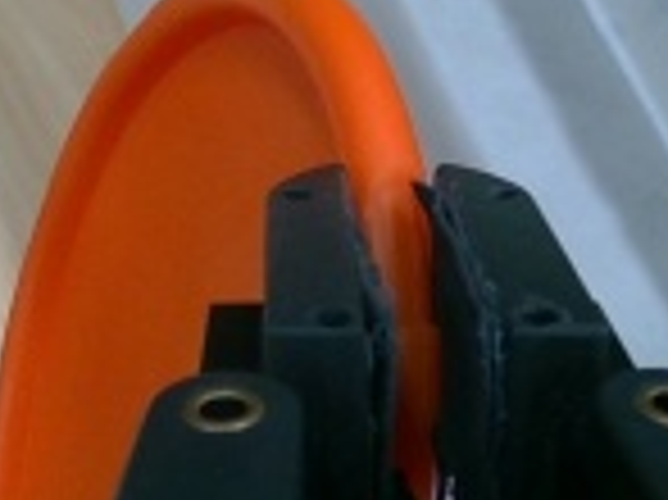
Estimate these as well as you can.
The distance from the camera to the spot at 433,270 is 10 cm.
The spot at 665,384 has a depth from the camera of 8 cm.
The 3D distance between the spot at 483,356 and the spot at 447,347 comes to 1 cm.
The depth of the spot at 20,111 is 42 cm.
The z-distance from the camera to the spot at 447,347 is 9 cm.
